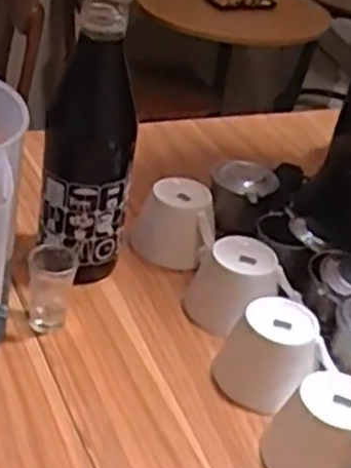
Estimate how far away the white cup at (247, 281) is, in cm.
75.3
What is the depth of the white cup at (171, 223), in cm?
83.1
